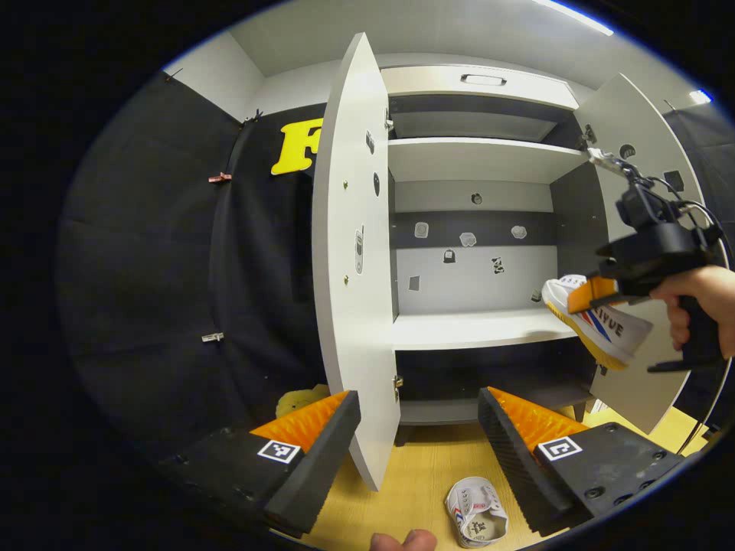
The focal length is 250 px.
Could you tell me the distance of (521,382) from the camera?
0.458 m

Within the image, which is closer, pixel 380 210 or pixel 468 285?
pixel 380 210

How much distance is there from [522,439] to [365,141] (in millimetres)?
357

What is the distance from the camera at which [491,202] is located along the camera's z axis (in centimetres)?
60.9

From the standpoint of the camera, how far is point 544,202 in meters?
0.568

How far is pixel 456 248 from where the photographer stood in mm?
644

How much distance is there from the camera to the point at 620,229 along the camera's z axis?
263mm

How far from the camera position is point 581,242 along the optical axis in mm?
429

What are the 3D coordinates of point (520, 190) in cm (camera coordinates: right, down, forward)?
(44.0, -29.4, 58.4)

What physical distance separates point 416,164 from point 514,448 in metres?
0.612

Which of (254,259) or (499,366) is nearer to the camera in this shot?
(499,366)

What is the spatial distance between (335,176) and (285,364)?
0.887 meters

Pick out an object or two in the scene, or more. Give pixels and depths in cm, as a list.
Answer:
- shoe cabinet (473,237): 63.1 cm

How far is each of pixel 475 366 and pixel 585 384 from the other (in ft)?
1.063

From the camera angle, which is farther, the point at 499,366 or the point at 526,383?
the point at 499,366

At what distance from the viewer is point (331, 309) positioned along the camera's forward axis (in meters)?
0.191

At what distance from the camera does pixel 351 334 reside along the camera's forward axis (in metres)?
0.228

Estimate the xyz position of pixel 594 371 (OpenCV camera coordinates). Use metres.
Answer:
(0.482, 0.248, 0.321)
